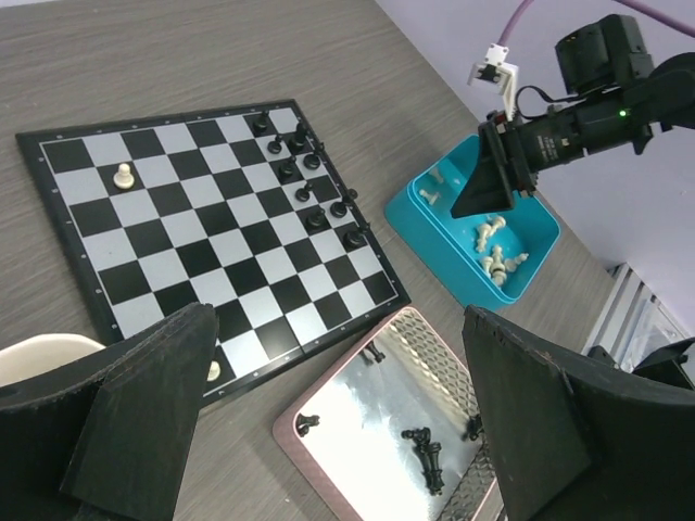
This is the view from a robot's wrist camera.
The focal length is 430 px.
Prompt: left or right for the board at pixel (x=205, y=239)
Answer in JSON.
Response: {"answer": "left"}

Prompt: Robot, how far forward along the gripper's pointing direction is the board at pixel (x=205, y=239) from your fingertips in centimeters? Answer in JSON.
Response: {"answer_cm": 18.6}

